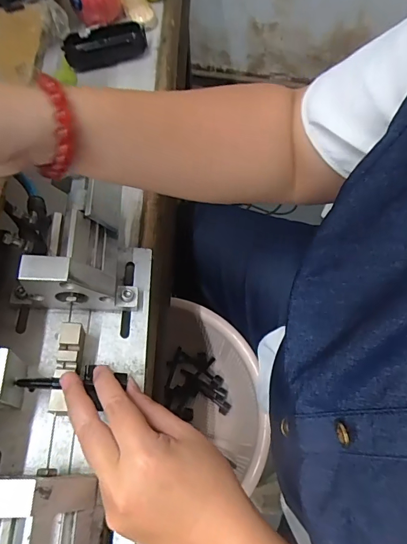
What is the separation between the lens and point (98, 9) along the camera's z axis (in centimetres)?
54.8

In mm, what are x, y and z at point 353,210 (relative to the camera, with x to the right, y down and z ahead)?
(83, -34, 218)

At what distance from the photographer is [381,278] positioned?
0.719ft

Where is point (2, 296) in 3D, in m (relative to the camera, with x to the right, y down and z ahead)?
(-0.176, 0.022, 0.345)

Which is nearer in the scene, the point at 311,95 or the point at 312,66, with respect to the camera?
the point at 311,95

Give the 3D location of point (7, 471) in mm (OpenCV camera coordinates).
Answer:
(-149, 152, 300)

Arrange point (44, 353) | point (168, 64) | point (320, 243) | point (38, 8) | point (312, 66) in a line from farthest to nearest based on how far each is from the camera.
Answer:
point (312, 66)
point (168, 64)
point (38, 8)
point (44, 353)
point (320, 243)

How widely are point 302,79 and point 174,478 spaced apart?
1344 millimetres

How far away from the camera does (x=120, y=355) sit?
0.350m

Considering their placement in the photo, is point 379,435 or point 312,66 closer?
point 379,435

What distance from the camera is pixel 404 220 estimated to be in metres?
0.208

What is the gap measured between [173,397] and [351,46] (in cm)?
117.9

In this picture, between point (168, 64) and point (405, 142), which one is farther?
point (168, 64)

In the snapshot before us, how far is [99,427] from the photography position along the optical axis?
26.7 cm

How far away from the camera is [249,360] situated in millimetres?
553

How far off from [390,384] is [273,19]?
4.112 feet

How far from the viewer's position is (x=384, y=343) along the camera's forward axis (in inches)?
7.93

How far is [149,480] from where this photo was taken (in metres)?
0.239

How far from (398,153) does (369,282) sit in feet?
0.231

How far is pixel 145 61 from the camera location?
539mm

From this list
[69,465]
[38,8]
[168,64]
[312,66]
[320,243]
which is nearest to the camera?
[320,243]

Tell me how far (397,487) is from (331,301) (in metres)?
0.102

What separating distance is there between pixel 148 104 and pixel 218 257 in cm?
32.0
